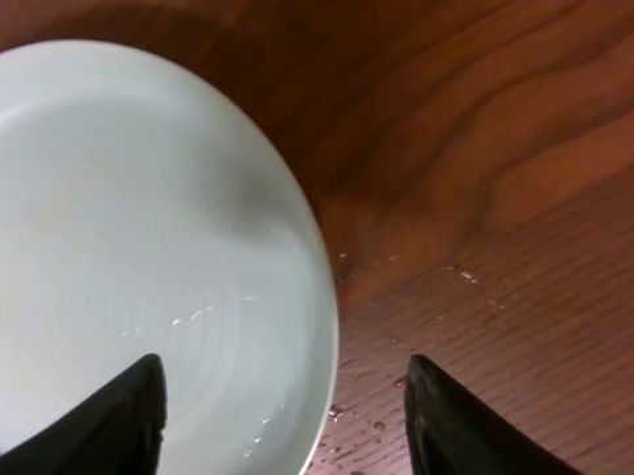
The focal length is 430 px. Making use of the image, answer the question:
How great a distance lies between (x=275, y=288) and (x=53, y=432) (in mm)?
99

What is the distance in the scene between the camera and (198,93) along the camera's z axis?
0.142 m

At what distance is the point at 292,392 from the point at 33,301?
0.111 meters

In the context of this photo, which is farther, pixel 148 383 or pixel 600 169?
pixel 600 169

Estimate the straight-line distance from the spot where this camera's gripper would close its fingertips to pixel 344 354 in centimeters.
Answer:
6.7

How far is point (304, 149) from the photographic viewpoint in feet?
0.497

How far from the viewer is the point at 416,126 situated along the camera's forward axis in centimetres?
14.8

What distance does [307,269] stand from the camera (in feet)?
0.485

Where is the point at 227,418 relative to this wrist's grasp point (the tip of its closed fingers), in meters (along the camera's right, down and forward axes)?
(-0.026, 0.035, 0.068)

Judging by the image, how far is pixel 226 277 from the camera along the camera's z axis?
156 millimetres

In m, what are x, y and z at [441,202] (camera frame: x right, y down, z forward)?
(0.042, -0.012, 0.151)

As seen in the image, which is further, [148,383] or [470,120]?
[470,120]

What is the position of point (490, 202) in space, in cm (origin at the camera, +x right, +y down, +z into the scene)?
(5.8, -1.2, 14.9)

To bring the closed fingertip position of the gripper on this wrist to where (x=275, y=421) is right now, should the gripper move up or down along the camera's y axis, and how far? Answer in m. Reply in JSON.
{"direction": "down", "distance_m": 0.033}

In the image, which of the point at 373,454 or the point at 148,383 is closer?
the point at 148,383

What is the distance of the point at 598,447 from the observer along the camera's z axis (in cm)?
15.6

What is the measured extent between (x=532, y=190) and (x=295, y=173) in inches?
3.14

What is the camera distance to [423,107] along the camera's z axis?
0.147 meters

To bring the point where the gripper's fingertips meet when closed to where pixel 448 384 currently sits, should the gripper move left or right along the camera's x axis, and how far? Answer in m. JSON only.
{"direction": "right", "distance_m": 0.033}

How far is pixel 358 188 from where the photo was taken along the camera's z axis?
0.152m

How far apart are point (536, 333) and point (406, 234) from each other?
5.6cm

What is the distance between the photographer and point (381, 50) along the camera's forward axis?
146mm

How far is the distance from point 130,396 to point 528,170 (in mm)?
137

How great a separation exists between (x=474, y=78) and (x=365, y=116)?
0.037 m

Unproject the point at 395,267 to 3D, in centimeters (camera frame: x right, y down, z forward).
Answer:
(2.7, 1.0, 15.3)
